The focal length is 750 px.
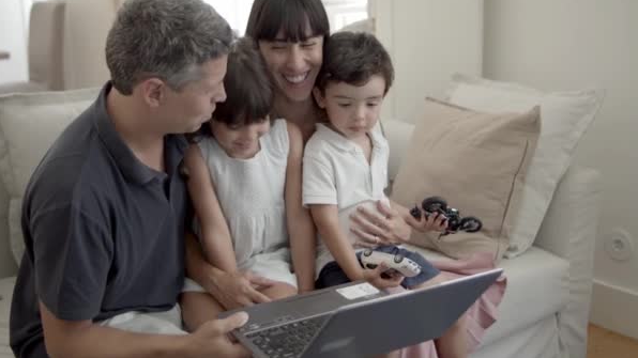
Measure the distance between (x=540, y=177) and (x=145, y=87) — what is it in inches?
46.7

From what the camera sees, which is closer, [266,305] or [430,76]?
[266,305]

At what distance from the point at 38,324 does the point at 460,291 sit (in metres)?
0.79

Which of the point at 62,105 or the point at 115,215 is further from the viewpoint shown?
the point at 62,105

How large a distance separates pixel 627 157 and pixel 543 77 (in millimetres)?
411

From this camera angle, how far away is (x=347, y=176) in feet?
5.52

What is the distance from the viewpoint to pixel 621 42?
2.34 m

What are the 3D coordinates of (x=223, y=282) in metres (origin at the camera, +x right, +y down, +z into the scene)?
(-0.19, 0.20, 1.48)

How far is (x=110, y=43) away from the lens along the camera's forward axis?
4.13 ft

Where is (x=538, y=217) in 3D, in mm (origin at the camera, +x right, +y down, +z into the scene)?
(600, 105, 2043)

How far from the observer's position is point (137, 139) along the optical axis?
1.36 metres

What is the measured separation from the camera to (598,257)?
99.6 inches

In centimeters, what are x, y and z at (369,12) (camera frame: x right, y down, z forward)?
(22, -71, 317)

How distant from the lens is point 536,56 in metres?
2.61

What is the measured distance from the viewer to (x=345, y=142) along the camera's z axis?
170 centimetres

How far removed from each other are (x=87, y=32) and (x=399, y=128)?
3304 mm

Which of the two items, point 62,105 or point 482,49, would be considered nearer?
point 62,105

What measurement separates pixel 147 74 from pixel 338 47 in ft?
1.85

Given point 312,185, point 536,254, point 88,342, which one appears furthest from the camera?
point 536,254

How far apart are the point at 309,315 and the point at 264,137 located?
464mm

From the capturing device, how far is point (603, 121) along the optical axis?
2.43 meters

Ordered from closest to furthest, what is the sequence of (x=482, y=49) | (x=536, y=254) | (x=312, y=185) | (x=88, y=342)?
1. (x=88, y=342)
2. (x=312, y=185)
3. (x=536, y=254)
4. (x=482, y=49)

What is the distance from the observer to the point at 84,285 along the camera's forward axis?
1226 mm
